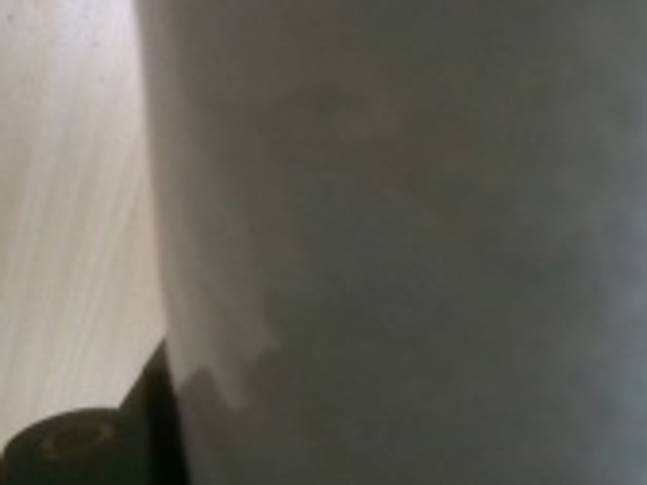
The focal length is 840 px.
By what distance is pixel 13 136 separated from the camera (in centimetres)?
22.5

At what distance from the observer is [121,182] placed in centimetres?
28.8

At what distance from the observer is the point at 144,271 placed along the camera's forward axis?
1.049 ft

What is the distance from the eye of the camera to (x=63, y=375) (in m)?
0.284

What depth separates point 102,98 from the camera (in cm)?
26.2

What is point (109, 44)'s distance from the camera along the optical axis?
25.7cm

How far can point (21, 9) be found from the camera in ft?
0.707
